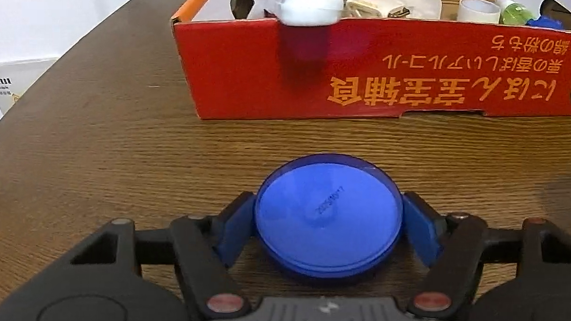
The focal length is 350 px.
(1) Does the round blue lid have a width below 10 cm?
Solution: yes
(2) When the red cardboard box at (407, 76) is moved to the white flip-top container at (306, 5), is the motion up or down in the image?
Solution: up
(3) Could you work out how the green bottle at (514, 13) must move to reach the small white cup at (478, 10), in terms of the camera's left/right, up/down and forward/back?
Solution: 3.7 cm to the left / 0.4 cm up / 1.7 cm forward
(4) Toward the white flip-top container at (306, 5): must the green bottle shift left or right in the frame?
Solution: left
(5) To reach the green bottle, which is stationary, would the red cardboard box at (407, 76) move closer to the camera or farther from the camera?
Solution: farther
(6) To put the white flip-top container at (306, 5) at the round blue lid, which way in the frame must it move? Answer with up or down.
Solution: down
